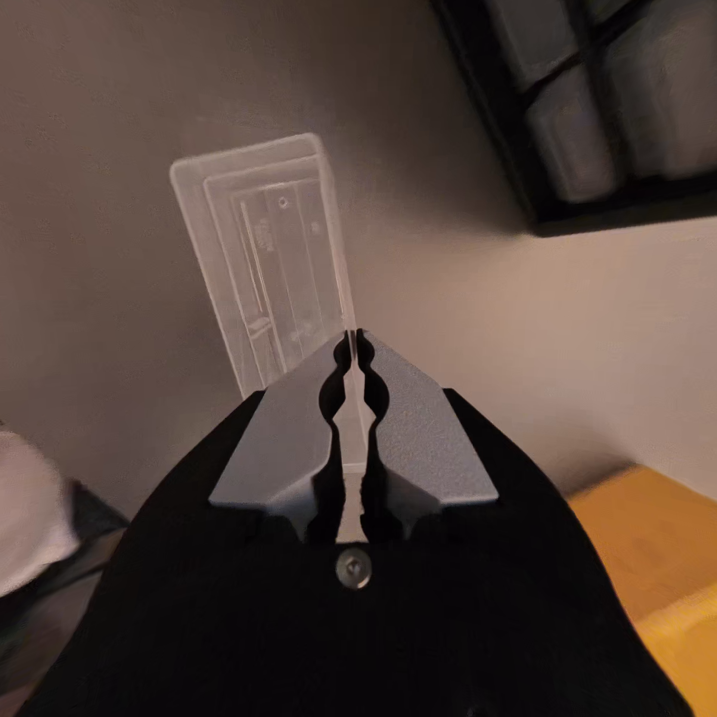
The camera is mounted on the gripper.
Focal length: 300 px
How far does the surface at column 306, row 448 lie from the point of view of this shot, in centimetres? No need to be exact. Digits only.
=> 8
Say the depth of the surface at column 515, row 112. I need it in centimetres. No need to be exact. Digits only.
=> 16
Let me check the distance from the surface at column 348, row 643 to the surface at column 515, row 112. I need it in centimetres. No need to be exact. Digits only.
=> 23
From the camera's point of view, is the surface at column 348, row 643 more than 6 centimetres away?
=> no
